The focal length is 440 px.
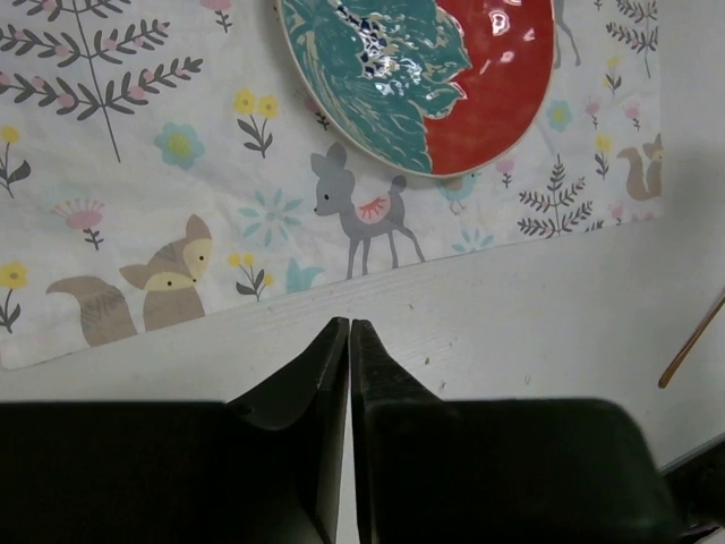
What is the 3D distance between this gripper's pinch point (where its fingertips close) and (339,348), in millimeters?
28

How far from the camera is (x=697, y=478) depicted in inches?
19.63

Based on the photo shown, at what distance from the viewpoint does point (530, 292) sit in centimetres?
38.4

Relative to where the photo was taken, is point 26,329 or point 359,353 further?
point 26,329

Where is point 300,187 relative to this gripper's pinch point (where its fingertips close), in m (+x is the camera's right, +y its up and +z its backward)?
(-0.037, 0.076, -0.142)

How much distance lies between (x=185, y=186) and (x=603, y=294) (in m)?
0.377

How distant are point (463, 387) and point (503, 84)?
0.786 ft

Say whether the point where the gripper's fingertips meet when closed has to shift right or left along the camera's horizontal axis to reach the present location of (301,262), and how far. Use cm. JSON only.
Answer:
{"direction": "left", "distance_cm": 3.7}

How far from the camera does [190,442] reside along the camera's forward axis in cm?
3.3

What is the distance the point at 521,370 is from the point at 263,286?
0.784 ft

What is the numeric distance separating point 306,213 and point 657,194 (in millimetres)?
363

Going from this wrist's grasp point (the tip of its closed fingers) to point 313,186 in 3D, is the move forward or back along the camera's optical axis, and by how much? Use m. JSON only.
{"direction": "forward", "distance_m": 0.146}

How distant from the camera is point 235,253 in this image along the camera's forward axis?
0.281 meters

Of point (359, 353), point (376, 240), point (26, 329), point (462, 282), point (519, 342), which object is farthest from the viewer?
point (519, 342)

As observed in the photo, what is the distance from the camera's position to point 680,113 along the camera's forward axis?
0.442 meters

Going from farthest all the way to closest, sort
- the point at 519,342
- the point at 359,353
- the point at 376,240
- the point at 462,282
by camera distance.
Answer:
the point at 519,342, the point at 462,282, the point at 376,240, the point at 359,353

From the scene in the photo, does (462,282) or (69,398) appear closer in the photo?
(69,398)

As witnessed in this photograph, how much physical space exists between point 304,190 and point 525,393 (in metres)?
0.263

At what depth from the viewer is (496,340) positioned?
37.4cm

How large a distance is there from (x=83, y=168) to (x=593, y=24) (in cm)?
41.0

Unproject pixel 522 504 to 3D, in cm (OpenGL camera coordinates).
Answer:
(1.0, -1.5, -2.9)

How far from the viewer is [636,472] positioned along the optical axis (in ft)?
0.100

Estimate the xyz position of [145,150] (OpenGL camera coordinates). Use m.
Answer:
(-0.127, 0.074, -0.254)

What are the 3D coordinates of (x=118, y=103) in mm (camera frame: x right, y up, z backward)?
(-139, 98, -246)

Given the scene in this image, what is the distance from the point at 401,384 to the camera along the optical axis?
0.088 metres

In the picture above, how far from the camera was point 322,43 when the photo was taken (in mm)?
277

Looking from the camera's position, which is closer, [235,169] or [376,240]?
[235,169]
